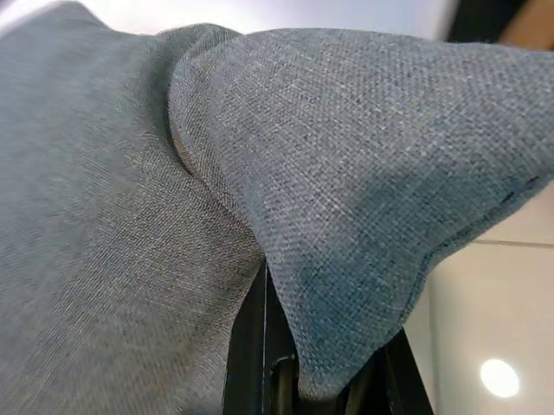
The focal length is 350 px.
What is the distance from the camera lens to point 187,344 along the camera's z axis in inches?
3.77

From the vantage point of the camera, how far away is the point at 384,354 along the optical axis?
0.063 meters

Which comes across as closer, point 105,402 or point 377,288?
point 377,288

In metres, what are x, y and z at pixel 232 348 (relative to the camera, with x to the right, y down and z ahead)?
(-0.009, 0.027, 0.066)

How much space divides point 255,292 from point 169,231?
3.9cm

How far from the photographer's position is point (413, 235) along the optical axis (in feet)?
0.192

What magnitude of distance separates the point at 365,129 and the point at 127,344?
81 mm

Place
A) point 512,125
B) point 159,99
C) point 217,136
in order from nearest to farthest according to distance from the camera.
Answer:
point 512,125 → point 217,136 → point 159,99

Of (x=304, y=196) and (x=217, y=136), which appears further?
(x=217, y=136)

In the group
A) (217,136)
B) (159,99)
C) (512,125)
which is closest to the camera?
(512,125)

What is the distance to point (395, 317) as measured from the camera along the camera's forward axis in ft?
0.200

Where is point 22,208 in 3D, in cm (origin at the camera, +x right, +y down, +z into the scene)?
(-7.9, 0.1, 10.7)

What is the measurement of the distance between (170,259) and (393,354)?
0.063 meters

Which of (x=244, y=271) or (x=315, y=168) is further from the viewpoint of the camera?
(x=244, y=271)

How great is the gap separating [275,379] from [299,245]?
0.078 feet

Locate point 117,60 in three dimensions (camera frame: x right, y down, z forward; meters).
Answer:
(-0.058, -0.053, 0.126)

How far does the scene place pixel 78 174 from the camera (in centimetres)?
10.5

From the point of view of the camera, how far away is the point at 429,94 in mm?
59

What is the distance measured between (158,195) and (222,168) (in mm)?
26

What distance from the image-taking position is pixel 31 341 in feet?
0.307

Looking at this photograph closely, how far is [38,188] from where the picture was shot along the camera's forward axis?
107 mm

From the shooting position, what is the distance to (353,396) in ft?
0.210

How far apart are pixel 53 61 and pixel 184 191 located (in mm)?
99
